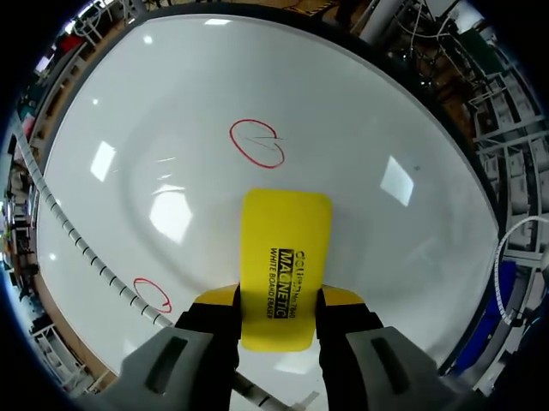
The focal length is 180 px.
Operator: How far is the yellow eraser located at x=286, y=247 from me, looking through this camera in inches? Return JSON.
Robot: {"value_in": 3.4}
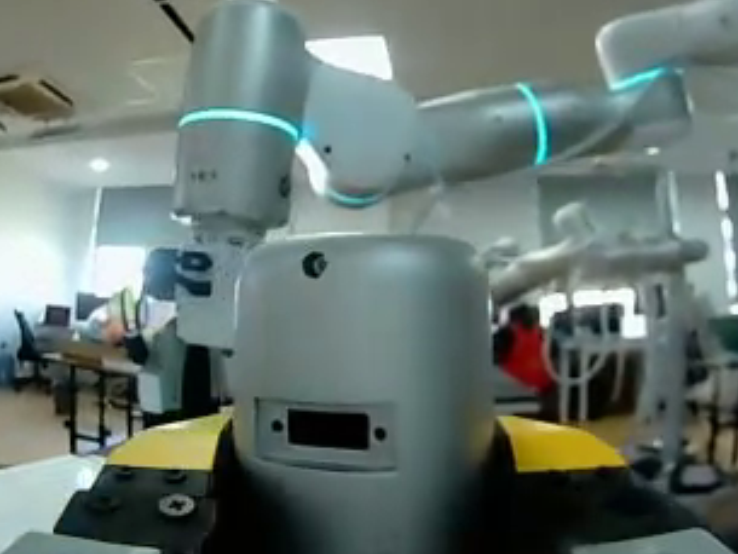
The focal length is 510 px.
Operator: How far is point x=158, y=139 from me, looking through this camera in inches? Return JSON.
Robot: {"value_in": 165.6}
